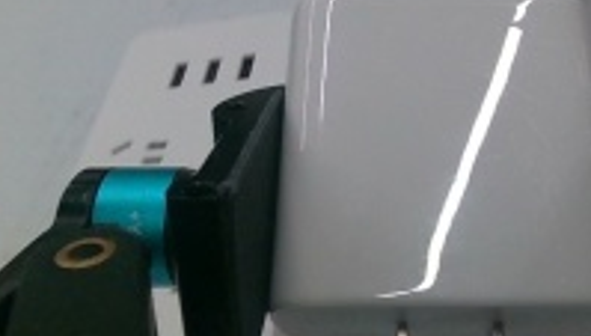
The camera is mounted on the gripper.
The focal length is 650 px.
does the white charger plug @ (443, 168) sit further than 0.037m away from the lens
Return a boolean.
True
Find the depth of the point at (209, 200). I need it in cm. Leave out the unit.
7.7
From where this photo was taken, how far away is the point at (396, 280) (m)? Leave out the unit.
0.086
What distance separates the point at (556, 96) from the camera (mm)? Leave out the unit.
93
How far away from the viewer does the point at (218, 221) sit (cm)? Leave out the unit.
7.8
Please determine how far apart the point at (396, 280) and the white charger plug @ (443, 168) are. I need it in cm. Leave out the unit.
1.8
